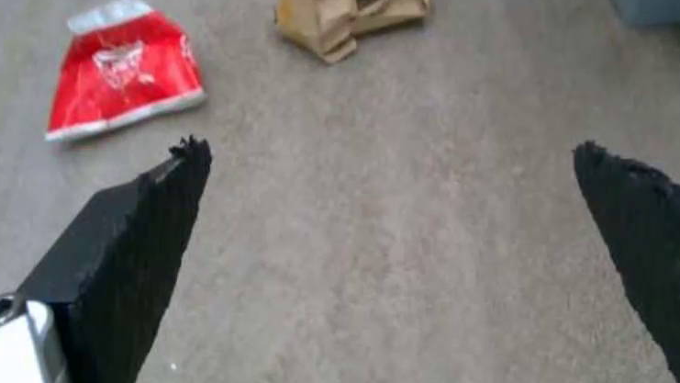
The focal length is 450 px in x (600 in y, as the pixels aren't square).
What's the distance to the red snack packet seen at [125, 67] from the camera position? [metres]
0.460 m
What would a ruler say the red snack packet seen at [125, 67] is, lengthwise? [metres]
0.142 m
